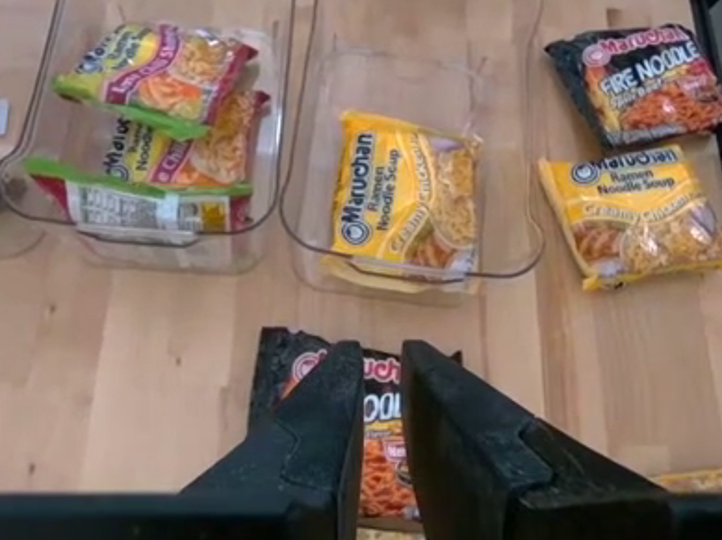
Which way should I jog the tool to line it up with the yellow packet at (633, 210), left or right? right
lateral delta fingertips to the green packet at (108, 205)
Measure in millimetres. Digits only. Count right as positive. -141
Report the depth value at the yellow packet at (633, 210). Measure in millimetres. Digits only. 473
